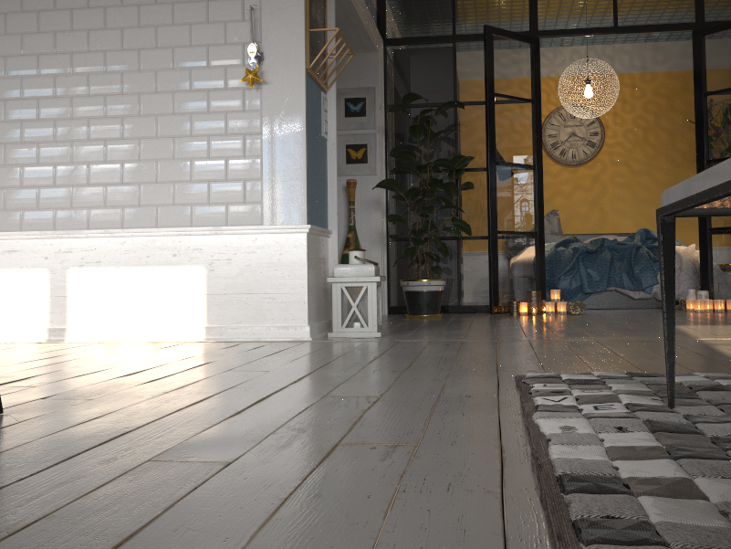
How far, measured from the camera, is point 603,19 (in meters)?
6.64

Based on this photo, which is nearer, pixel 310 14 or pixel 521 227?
pixel 310 14

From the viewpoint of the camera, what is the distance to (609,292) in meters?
7.12

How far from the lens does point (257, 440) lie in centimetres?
165

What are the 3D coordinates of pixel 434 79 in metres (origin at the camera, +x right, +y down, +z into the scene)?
(0.60, -1.67, 6.86)

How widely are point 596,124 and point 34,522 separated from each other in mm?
8883

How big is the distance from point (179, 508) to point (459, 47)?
244 inches

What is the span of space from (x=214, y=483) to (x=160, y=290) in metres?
3.13

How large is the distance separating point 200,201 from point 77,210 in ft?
2.24

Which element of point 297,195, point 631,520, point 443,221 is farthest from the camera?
point 443,221

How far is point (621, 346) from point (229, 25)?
8.37ft

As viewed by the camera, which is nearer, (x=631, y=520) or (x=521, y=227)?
(x=631, y=520)

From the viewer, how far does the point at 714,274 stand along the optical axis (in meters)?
6.45

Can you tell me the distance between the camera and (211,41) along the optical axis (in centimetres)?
424

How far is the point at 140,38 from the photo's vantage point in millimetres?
4298

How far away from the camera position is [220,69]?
4.23 m

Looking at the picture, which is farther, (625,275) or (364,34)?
(625,275)

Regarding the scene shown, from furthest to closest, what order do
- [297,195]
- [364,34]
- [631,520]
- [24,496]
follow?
[364,34], [297,195], [24,496], [631,520]

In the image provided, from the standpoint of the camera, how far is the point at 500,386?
2.33 m

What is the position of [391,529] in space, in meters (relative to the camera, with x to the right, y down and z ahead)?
(0.03, 0.33, 1.05)

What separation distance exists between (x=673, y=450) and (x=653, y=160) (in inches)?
331

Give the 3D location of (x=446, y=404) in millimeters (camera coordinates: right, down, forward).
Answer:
(205, 326, 2044)

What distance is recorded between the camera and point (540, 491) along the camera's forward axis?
3.88 feet
